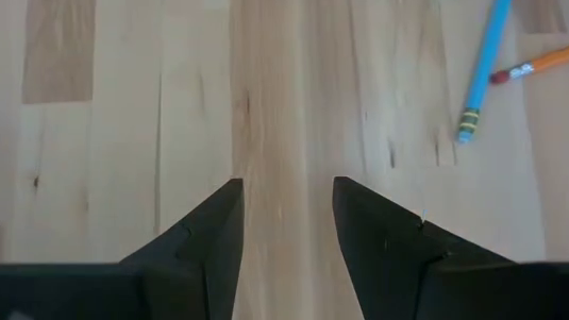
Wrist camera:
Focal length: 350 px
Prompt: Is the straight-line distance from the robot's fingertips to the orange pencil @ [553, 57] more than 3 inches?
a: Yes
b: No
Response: a

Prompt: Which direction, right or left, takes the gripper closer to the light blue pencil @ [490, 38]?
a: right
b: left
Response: a

